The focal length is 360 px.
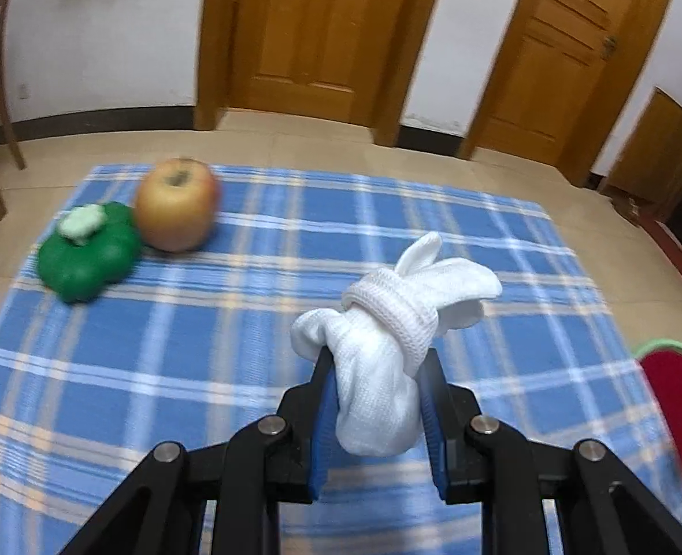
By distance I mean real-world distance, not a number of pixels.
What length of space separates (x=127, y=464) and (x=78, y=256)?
0.14 m

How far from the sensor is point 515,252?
1.054ft

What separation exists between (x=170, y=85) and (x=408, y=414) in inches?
68.26

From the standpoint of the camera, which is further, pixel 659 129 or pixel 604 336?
pixel 659 129

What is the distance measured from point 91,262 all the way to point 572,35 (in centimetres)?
226.6

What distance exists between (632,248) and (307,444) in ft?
7.16

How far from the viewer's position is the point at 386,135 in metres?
1.63

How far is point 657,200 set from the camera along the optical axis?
1908 mm

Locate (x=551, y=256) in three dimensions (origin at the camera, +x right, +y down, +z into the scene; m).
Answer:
(0.222, -0.022, 0.328)

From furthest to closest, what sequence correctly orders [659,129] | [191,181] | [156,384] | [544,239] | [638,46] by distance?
[659,129], [638,46], [544,239], [191,181], [156,384]

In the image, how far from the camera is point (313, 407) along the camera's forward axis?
8.5 cm

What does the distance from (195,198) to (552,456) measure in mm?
239

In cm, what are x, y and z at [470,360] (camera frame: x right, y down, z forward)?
(8.7, 5.7, 22.6)

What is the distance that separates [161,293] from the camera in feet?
0.74

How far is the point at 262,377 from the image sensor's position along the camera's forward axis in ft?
0.65

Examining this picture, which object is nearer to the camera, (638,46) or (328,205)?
(328,205)

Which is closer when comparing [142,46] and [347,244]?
[347,244]

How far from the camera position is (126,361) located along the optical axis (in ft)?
0.61

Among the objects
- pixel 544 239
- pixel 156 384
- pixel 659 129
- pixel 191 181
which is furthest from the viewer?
pixel 659 129

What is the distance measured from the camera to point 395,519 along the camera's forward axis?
0.15m

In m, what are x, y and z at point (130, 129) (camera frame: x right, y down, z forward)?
(-1.080, -0.719, 1.448)

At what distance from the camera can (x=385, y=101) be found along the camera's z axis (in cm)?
153.8

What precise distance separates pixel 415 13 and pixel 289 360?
154.7 centimetres
